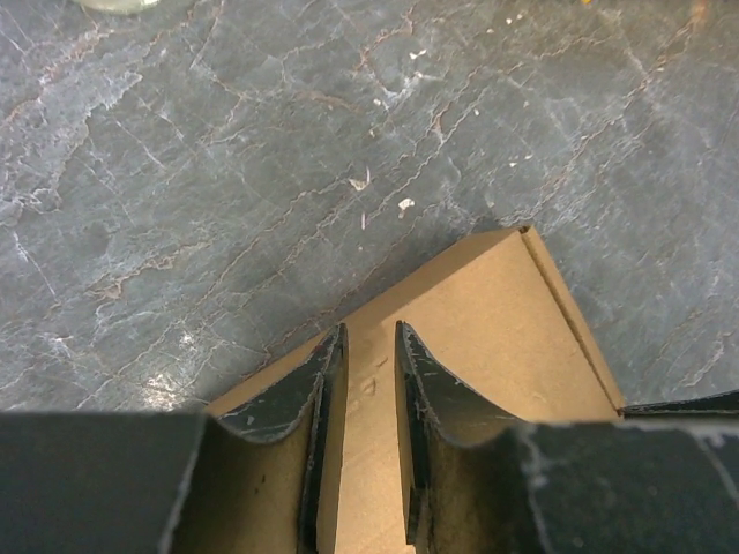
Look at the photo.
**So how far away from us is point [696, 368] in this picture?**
0.269 m.

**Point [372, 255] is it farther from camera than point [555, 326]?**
Yes.

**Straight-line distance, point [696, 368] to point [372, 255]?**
0.211 m.

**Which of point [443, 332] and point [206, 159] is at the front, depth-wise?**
Point [443, 332].

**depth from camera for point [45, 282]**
0.181 m.

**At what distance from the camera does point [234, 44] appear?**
0.203 m.

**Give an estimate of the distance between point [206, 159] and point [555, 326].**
0.164 m.

